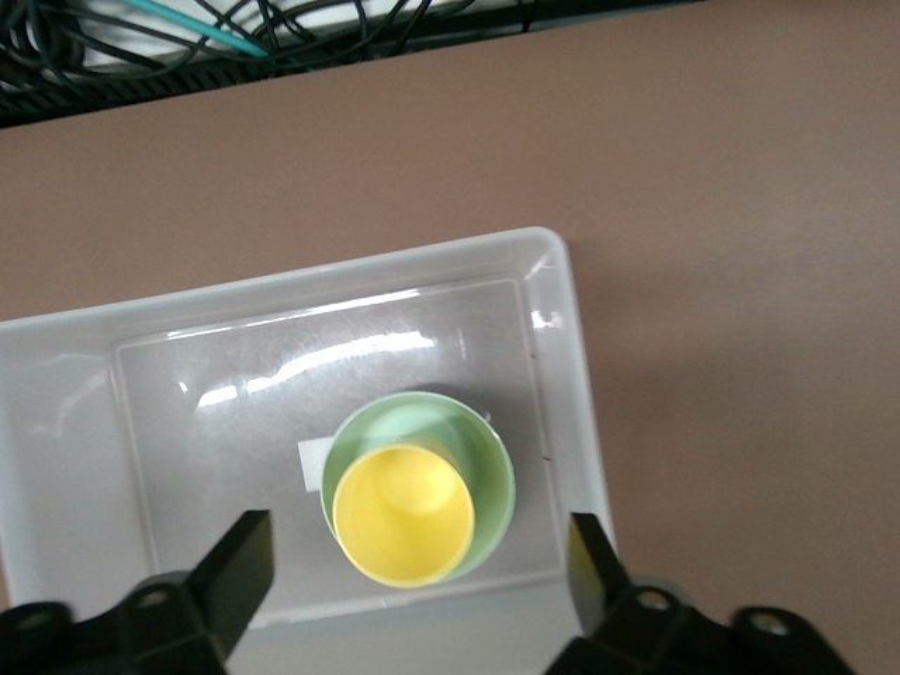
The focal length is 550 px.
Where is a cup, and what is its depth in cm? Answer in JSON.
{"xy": [416, 477], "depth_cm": 32.0}
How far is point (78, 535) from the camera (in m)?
0.34
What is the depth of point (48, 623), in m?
0.10
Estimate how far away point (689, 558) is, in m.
0.38
